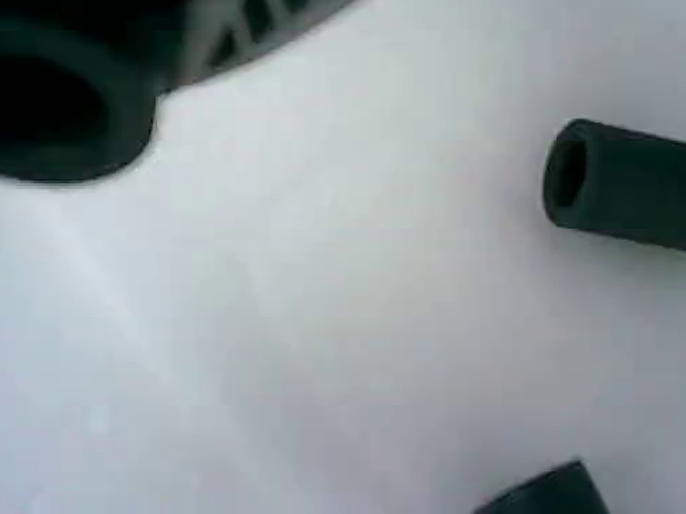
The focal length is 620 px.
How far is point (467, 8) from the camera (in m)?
0.125
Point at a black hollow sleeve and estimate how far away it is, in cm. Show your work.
Location: (615, 182)
Edges: (649, 242), (669, 141)
Apparent size = sqrt((669 - 649)**2 + (242 - 141)**2) = 103 px
Actual size ~ 1.8 cm
Depth = focal length * actual size / apparent size = 620 * 1.8 / 103 = 10.8 cm
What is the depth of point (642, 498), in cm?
11.6
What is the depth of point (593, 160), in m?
0.106
